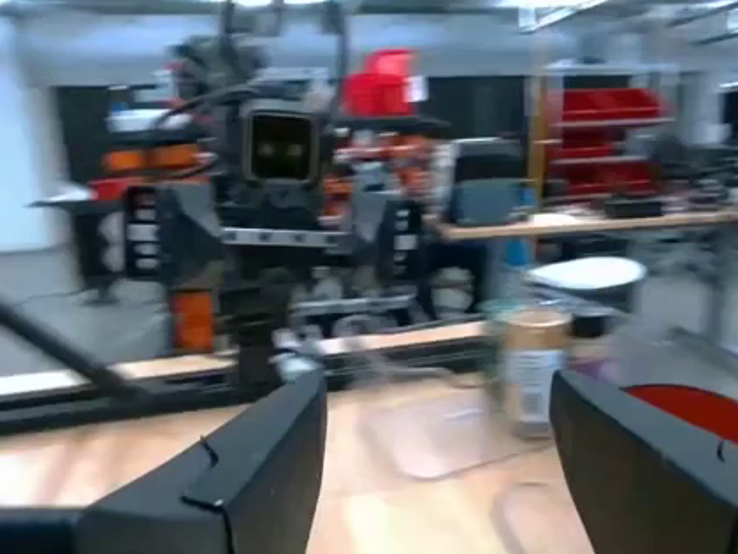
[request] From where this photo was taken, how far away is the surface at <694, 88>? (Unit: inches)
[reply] 187.5 in
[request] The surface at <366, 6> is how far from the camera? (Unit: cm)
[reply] 469.9 cm
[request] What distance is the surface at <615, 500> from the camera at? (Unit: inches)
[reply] 3.2 in
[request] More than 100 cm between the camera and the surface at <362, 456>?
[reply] no
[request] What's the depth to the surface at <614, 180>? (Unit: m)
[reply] 3.604 m
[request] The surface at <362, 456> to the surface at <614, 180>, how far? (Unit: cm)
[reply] 355.0 cm
